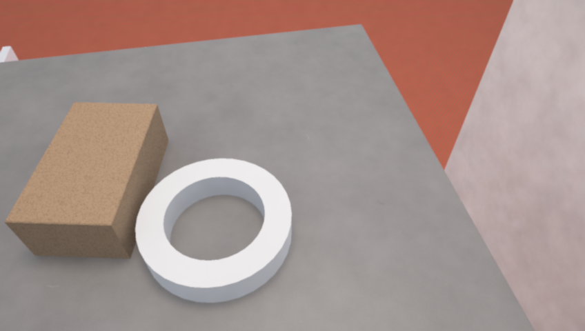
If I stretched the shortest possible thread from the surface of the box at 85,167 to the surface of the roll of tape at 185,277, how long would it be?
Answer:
0.5 centimetres.
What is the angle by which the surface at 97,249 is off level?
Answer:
90°.
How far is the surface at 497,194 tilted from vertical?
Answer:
0°.
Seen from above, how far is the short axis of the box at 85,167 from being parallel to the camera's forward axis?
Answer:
88°.
